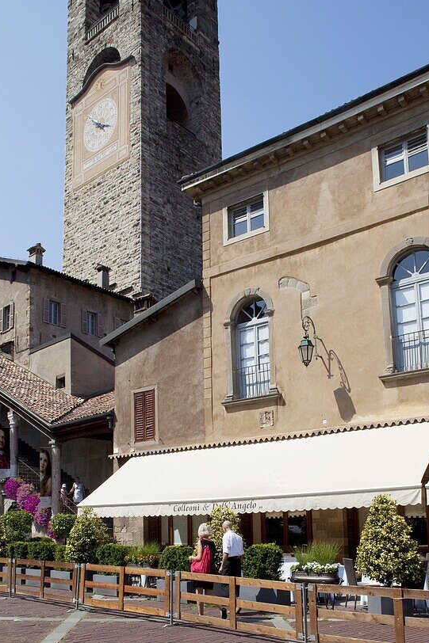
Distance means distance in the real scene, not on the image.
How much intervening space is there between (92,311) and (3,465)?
941cm

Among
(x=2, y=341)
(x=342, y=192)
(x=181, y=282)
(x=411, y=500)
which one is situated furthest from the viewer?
(x=181, y=282)

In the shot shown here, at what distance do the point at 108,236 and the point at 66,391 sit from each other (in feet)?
40.8

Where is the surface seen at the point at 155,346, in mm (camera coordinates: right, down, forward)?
(-1510, 638, 21600)

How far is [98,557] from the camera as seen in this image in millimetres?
18016

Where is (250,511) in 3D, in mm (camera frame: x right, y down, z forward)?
(680, 3609, 16143)

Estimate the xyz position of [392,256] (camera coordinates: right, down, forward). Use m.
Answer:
(3.60, -1.30, 16.82)

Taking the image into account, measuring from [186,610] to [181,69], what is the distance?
119 feet

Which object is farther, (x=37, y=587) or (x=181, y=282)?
(x=181, y=282)

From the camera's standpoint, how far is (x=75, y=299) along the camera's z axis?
34.6 meters

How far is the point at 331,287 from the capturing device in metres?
17.8

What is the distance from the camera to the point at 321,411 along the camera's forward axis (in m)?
17.5

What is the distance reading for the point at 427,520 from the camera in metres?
16.0

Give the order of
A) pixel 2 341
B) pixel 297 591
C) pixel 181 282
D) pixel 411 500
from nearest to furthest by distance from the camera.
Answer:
1. pixel 297 591
2. pixel 411 500
3. pixel 2 341
4. pixel 181 282

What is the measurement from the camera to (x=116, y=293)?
36280 mm

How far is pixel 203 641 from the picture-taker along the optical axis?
11.1 meters

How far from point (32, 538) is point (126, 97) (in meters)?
24.1

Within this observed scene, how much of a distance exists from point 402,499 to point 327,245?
612 cm

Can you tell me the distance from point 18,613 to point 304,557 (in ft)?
16.5

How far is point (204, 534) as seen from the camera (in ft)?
45.9

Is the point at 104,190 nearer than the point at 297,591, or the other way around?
the point at 297,591

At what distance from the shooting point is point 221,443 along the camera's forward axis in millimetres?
19205
